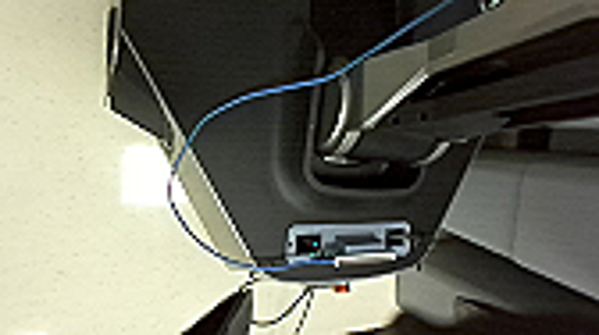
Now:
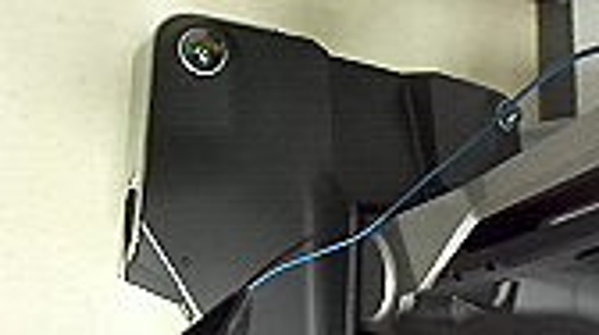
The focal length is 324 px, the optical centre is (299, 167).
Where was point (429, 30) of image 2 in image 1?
out of view
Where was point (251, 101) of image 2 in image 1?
out of view
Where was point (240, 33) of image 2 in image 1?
out of view
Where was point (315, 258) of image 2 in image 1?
[283, 91]
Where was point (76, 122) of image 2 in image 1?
out of view
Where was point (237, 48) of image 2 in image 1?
out of view
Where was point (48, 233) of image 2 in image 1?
[38, 80]
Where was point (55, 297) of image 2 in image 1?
[50, 141]
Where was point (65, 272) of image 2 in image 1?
[58, 120]
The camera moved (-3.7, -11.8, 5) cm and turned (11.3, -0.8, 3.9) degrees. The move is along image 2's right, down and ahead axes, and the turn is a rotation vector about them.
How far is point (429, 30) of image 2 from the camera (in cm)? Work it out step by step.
Match in image 1: out of view, so can't triangulate
Estimated depth ~ 91.9 cm
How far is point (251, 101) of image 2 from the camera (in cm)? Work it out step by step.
Match in image 1: out of view, so can't triangulate
Estimated depth ~ 39.5 cm
